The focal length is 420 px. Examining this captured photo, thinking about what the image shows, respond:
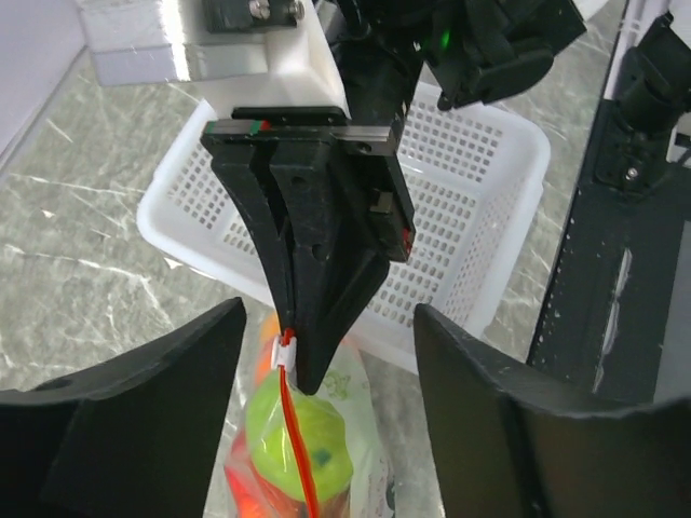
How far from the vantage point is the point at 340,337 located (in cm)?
21.6

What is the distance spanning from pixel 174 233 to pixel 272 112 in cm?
30.0

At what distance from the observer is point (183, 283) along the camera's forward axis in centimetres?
50.3

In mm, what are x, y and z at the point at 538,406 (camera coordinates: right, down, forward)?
(29, 22, 64)

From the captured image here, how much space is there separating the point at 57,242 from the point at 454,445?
0.59 metres

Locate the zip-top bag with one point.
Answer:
(356, 432)

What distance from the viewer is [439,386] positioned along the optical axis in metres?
0.11

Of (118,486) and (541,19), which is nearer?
(118,486)

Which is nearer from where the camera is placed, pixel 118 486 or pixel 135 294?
pixel 118 486

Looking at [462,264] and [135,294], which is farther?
[135,294]

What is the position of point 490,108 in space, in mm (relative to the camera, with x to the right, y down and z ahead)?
(144, -150, 412)

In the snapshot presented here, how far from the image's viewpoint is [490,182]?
1.525ft

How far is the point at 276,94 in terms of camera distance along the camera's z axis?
0.15 meters

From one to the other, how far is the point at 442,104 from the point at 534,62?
58mm

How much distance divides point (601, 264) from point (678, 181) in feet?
0.46

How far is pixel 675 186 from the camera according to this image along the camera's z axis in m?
0.48

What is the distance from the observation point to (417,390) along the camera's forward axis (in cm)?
44.2

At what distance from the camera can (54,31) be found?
2.017ft
